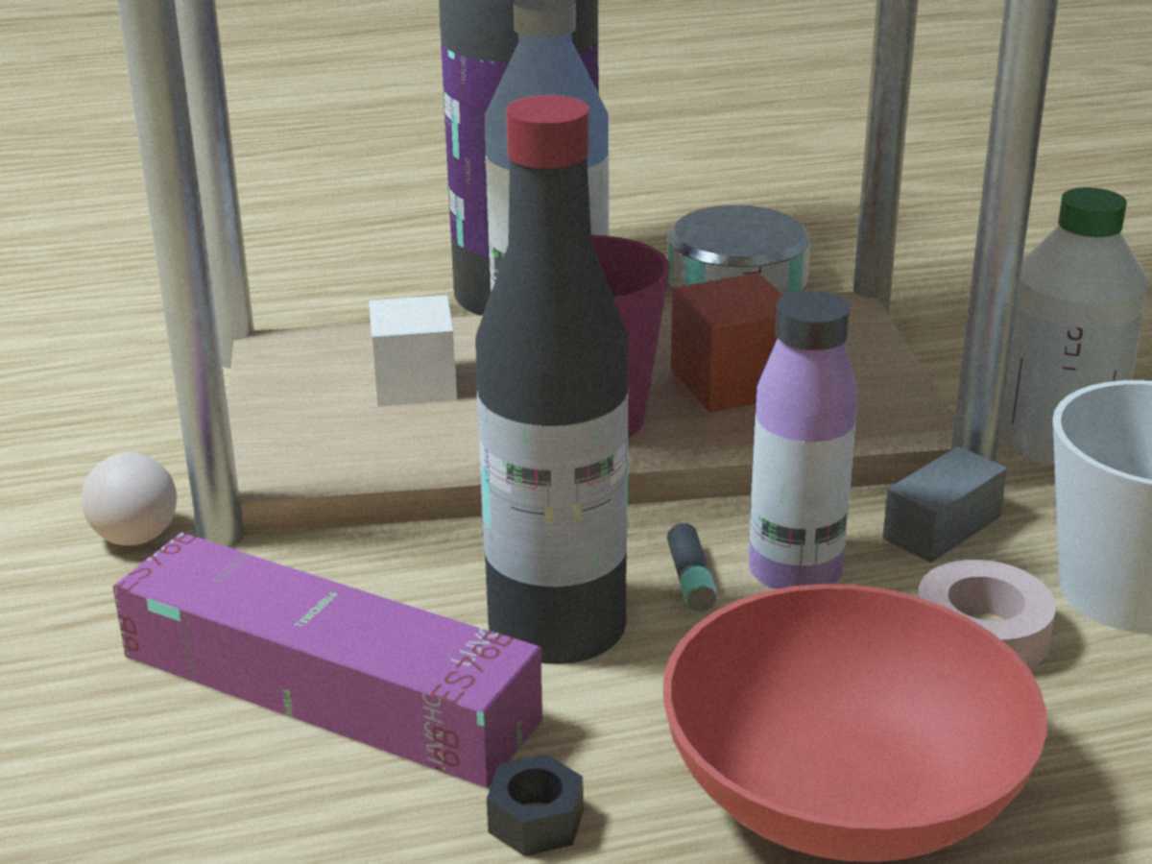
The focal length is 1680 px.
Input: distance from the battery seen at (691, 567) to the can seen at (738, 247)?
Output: Roughly 29.9 cm in a straight line.
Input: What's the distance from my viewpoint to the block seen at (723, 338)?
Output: The depth is 82.8 cm.
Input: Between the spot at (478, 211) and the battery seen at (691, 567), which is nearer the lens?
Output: Should be the battery seen at (691, 567).
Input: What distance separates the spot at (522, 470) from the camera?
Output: Somewhere near 65.7 cm.
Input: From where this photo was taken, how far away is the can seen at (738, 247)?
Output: The depth is 98.1 cm.
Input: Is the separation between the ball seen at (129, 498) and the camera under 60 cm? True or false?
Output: False
